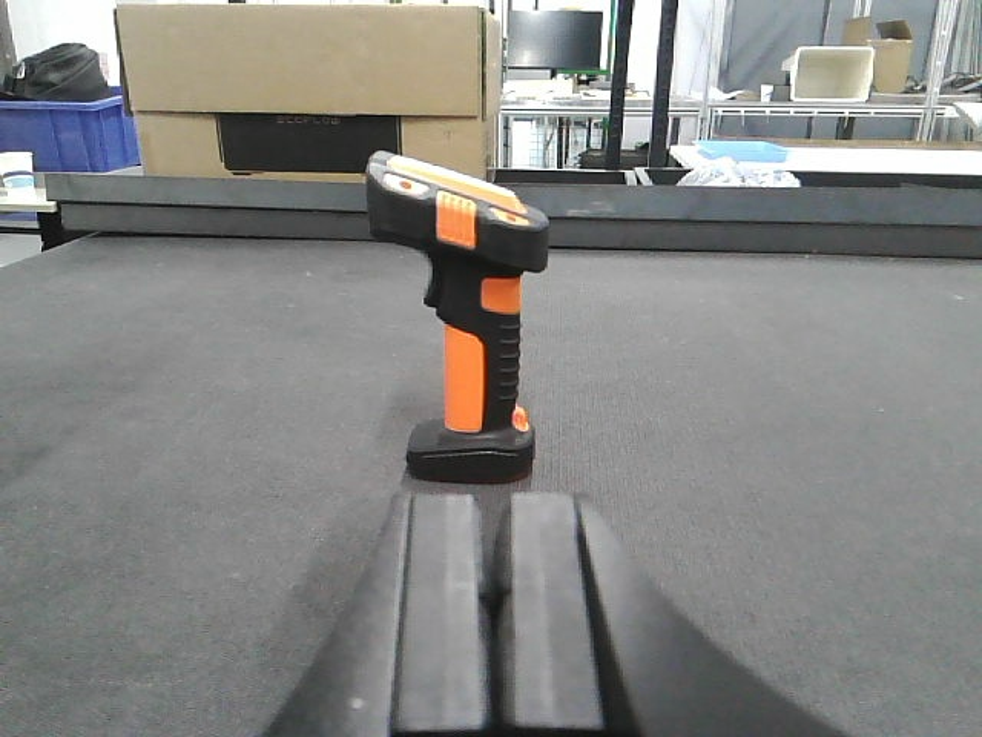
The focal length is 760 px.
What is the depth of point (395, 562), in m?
0.093
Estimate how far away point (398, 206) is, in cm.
38.8
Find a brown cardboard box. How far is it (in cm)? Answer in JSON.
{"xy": [257, 91], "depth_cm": 101.5}
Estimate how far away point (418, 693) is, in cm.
7.4
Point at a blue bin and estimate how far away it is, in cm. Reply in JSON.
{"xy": [72, 137], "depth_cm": 173.5}
